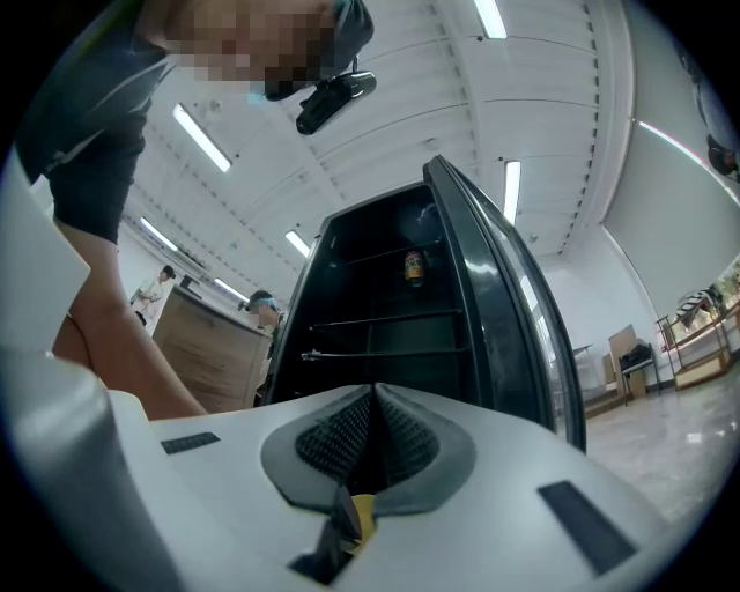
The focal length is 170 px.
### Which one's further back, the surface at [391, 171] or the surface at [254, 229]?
surface at [254, 229]

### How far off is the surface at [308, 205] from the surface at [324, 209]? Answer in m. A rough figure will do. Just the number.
0.3

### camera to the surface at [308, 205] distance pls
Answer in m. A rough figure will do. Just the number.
2.6

